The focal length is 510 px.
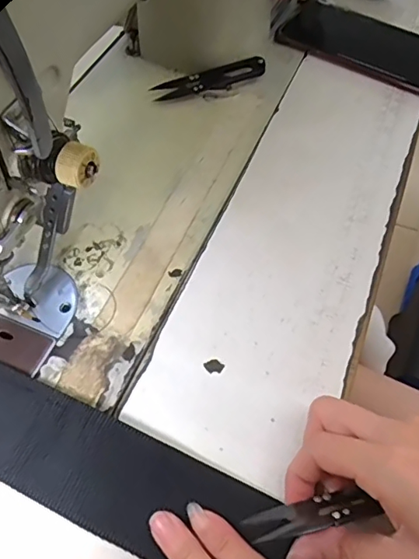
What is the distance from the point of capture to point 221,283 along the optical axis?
0.337 metres

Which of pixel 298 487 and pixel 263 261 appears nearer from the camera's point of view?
pixel 298 487

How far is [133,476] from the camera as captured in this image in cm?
27.0

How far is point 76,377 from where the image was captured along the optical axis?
1.010ft

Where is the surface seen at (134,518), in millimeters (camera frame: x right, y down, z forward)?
(-37, 116, 263)

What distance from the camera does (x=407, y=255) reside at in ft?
4.248

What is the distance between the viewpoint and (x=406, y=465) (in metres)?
0.222

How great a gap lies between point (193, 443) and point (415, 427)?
11.6 centimetres

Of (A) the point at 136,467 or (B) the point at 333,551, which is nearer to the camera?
(B) the point at 333,551

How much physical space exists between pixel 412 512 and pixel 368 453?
0.090 ft

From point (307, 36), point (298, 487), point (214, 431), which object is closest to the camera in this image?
point (298, 487)

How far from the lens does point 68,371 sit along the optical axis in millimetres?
310

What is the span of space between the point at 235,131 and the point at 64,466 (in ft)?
0.892

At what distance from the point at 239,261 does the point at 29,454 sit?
0.551 ft

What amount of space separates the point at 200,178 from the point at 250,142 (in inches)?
2.13

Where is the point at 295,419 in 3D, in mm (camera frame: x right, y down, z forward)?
(48, 77, 292)

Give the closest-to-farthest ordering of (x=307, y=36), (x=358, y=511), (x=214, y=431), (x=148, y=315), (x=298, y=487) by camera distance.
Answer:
1. (x=358, y=511)
2. (x=298, y=487)
3. (x=214, y=431)
4. (x=148, y=315)
5. (x=307, y=36)

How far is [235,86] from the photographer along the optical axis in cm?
43.0

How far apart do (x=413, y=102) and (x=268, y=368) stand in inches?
10.50

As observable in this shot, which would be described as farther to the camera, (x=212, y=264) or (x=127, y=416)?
(x=212, y=264)

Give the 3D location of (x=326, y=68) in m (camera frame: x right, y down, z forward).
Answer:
(0.106, -0.190, 0.437)

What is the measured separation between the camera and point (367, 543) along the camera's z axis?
0.237 m

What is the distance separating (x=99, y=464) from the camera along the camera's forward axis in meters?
0.273
